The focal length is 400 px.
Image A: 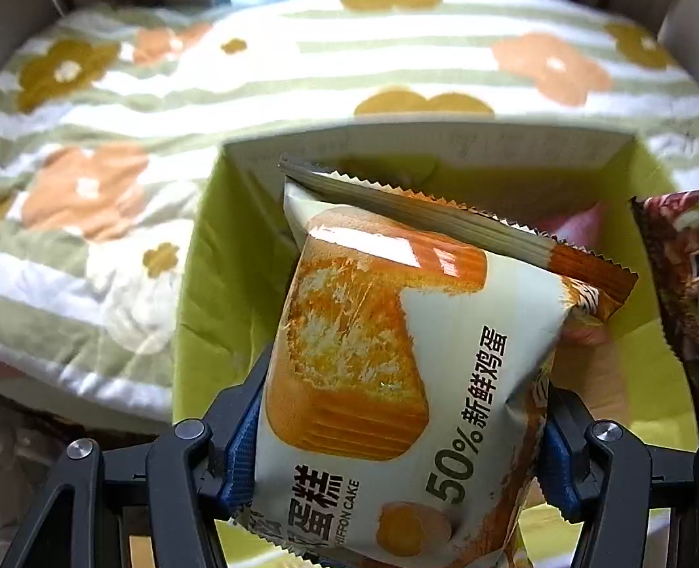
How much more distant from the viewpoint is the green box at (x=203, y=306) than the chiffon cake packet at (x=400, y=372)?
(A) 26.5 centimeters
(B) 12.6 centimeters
B
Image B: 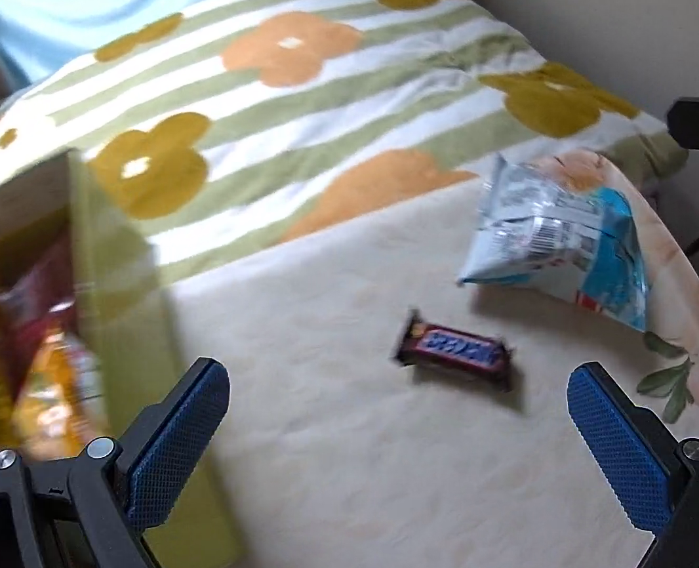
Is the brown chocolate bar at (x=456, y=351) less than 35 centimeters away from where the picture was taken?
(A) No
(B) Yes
B
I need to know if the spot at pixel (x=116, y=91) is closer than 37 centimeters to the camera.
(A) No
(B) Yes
A
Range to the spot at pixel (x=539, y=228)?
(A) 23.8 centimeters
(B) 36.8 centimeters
A
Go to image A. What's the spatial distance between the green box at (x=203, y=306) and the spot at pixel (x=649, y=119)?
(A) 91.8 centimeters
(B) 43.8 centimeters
A
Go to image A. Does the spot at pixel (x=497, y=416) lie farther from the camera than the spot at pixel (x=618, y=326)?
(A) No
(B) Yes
A
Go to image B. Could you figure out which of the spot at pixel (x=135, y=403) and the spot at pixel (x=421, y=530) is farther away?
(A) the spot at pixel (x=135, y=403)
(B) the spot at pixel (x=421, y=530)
B
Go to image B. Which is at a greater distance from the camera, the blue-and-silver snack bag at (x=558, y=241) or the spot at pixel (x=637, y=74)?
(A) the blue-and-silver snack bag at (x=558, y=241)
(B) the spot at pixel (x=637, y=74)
B
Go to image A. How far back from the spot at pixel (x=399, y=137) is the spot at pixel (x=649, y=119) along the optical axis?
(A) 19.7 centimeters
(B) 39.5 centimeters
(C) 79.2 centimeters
B
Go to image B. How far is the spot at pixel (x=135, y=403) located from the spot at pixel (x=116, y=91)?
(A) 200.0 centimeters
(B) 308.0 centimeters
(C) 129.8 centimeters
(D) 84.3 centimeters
D
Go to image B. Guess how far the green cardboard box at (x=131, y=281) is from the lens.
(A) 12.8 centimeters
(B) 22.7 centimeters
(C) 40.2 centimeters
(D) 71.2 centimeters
B
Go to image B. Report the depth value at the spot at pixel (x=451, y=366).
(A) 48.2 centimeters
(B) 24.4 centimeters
B
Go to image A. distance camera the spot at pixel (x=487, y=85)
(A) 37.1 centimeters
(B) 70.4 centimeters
B
